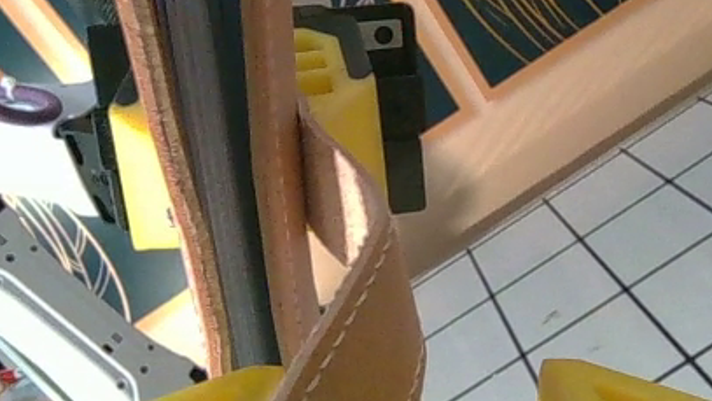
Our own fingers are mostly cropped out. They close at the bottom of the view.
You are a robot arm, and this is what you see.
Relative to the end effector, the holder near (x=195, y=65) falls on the left.
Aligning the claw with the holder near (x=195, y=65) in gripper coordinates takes 2.8 cm left and 4.1 cm up.
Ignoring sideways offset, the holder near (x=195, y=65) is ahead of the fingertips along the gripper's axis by 1.7 cm.
